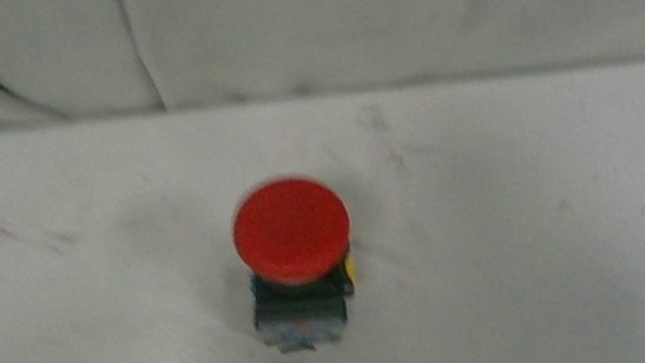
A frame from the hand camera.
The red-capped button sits 8 inches from the camera.
